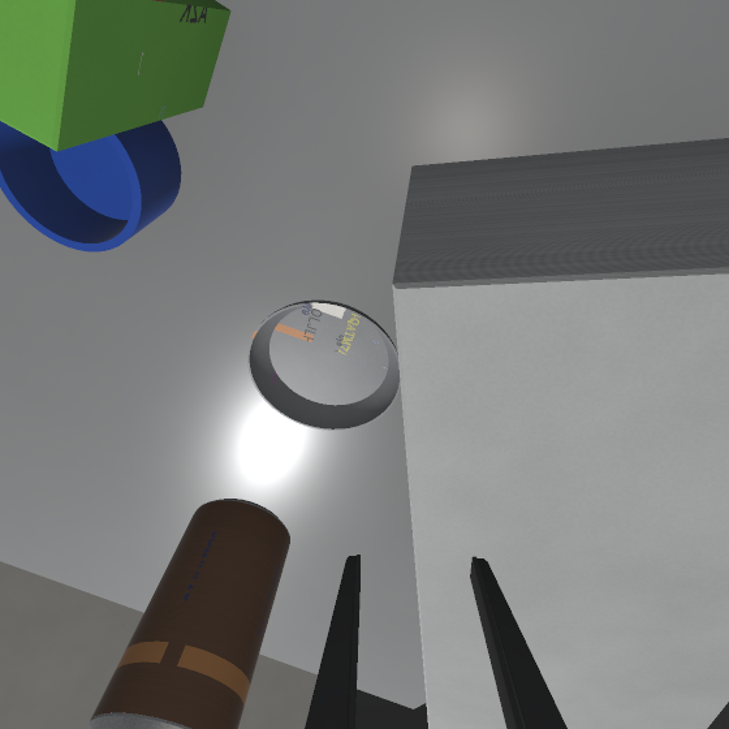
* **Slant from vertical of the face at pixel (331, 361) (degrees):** 90
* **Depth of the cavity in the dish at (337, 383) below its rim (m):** 0.01
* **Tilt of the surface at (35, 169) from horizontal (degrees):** 88
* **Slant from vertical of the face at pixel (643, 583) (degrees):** 90
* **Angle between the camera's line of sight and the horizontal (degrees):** 54
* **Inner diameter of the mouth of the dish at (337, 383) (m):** 0.07
